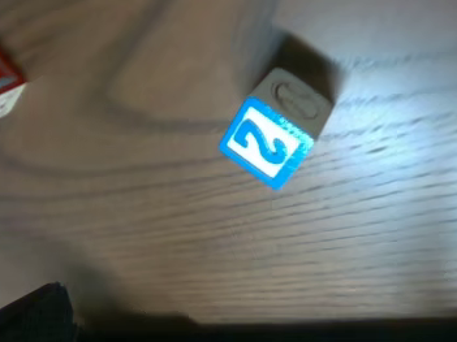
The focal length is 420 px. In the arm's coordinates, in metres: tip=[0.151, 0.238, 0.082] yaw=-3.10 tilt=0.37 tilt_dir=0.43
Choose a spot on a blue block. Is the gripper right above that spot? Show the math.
Blue block: pixel (267, 146)
Where the gripper would land: (352, 123)
Error right in the picture ≈ -0.025 m
Error up in the picture ≈ 0.000 m
Picture right, in the arm's axes = (cos(yaw), sin(yaw)) = (cos(-3.10), sin(-3.10)) = (-0.999, -0.042)
Picture up, in the arm's axes = (-sin(yaw), cos(yaw)) = (0.042, -0.999)
Move = error right · picture right + error up · picture up = -0.025 · (-0.999, -0.042) + 0.000 · (0.042, -0.999) = (0.025, 0.001) m
Target = tip + move = (0.151, 0.238) + (0.025, 0.001) = (0.176, 0.239) m
Distance to move = √(0.025² + 0.001²) = 0.025 m
Lined up (within 0.02 m)? 0.025 ≥ 0.02, so no
